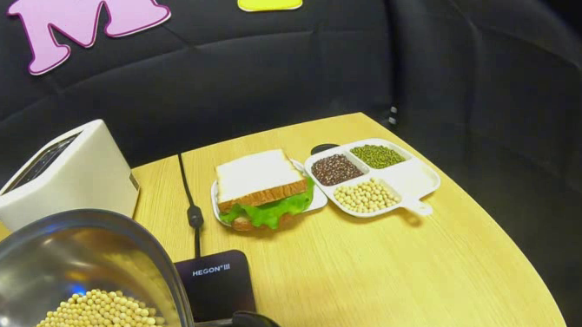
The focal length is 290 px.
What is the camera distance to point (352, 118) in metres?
0.538

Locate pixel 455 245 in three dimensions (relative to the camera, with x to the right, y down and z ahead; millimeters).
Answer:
(177, 82, 243)

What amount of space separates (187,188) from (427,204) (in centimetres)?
33.3

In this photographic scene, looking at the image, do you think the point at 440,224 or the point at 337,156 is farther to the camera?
the point at 337,156

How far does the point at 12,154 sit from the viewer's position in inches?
18.14

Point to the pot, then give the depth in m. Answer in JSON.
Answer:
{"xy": [58, 265], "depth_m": 0.156}

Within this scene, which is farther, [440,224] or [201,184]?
[201,184]

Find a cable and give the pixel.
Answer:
[193, 209]

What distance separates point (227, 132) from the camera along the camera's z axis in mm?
678

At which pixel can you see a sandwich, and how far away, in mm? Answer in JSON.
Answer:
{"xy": [262, 192], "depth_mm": 291}

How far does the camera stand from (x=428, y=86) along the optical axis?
2.234 feet

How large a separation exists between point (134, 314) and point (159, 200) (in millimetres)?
271

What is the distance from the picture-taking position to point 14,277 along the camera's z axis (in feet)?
0.422

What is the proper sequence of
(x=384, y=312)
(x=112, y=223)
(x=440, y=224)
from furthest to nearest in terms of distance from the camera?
(x=440, y=224) > (x=384, y=312) > (x=112, y=223)

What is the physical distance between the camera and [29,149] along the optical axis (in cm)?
48.3

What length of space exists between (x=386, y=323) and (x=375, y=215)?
5.25 inches

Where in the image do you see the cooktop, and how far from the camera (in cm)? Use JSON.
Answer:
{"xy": [216, 283], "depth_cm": 18.9}

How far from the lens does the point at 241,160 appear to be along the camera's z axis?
37.1 centimetres

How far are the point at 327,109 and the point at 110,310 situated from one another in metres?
0.703

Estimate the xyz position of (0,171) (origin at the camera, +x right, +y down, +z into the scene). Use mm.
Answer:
(-778, -41, 450)

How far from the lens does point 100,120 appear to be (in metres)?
0.352
